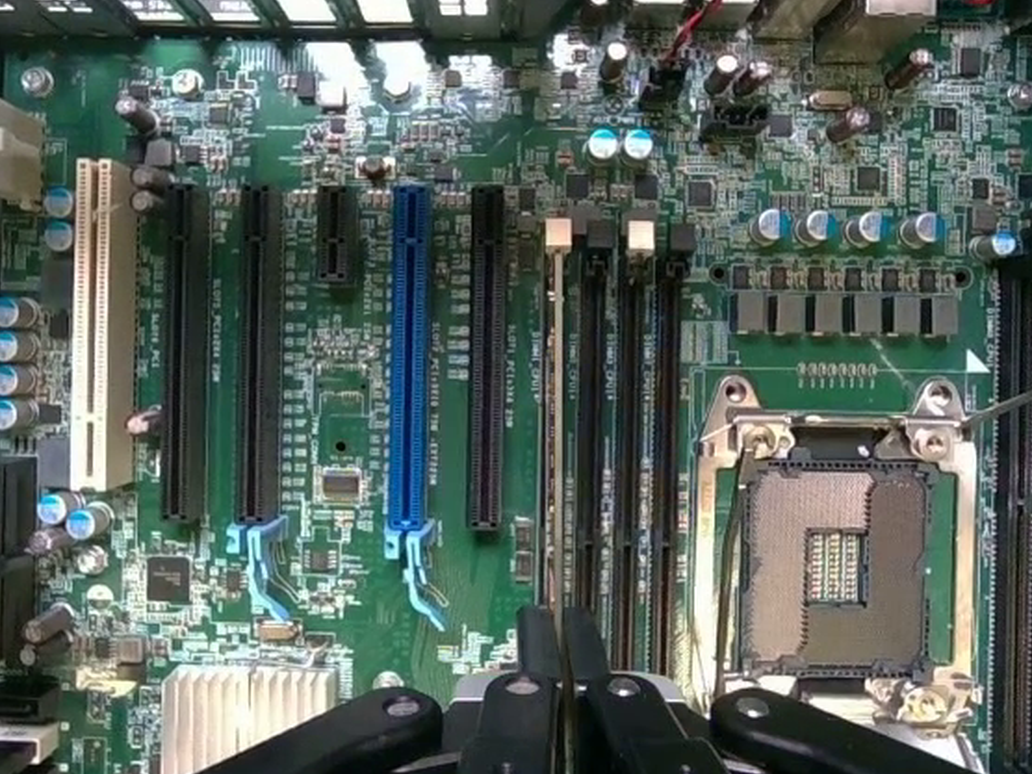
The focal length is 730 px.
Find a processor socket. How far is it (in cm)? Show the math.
Location: (828, 561)
Edges: (832, 675), (839, 462)
Apparent span = sqrt((839 - 832)**2 + (675 - 462)**2) = 213 px
Actual span ~ 5.8 cm
Distance from the camera = focal length * actual span / apparent span = 730 * 5.8 / 213 = 19.9 cm
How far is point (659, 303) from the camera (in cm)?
19.7
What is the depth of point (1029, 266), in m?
0.188
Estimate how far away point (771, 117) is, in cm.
20.0
